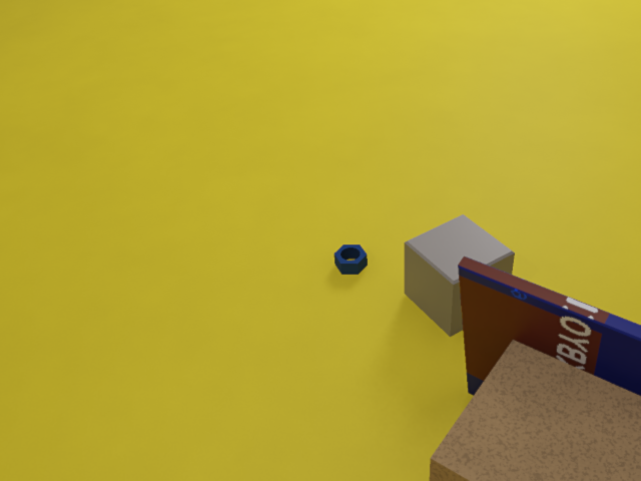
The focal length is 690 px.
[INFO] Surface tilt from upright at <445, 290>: 0 degrees
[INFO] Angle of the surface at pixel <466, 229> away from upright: 90 degrees
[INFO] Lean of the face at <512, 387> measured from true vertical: 90 degrees
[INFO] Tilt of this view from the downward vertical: 50 degrees
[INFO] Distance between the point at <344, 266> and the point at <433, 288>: 5 centimeters
